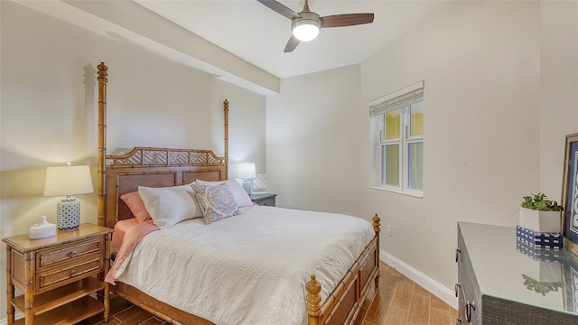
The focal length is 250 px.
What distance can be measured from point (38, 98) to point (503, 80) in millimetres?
3757

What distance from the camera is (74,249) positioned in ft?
6.29

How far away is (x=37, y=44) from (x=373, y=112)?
3602mm

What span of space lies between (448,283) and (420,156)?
4.34 ft

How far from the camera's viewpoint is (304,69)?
4090 mm

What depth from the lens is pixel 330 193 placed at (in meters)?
4.10

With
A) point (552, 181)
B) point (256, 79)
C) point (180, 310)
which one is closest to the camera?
point (552, 181)

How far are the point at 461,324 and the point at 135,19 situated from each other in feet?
11.4

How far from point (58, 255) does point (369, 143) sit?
3483mm

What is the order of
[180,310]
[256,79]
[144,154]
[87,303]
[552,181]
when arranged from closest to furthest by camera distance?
[552,181]
[180,310]
[87,303]
[144,154]
[256,79]

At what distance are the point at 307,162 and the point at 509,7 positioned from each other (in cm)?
301

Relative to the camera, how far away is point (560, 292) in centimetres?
80

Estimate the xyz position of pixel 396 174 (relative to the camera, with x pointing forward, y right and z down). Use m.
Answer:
(3.33, 1.42, 0.16)

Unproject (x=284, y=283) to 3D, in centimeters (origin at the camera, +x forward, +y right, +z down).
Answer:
(136, -2, 65)

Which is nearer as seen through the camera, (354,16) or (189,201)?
(354,16)

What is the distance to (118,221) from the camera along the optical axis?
248 cm

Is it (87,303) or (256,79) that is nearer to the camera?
(87,303)

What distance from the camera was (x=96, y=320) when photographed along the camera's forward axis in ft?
7.02

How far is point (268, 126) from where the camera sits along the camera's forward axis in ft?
15.6

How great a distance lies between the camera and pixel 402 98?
119 inches

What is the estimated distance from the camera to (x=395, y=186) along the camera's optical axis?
3361 millimetres

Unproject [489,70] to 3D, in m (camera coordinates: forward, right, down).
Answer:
(2.05, 1.63, -0.74)
